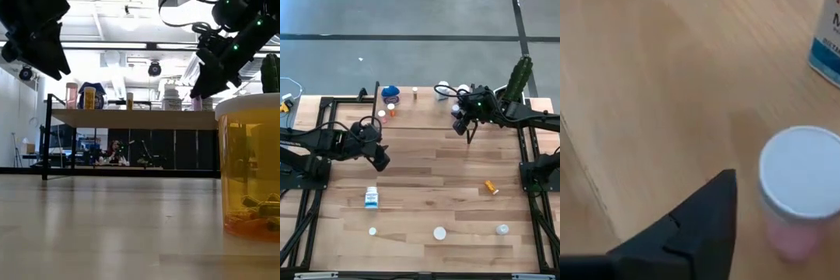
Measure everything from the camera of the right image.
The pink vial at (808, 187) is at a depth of 3 inches.
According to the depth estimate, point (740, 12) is 8 inches from the camera.
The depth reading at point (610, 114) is 7 inches.
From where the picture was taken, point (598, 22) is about 8 inches away.
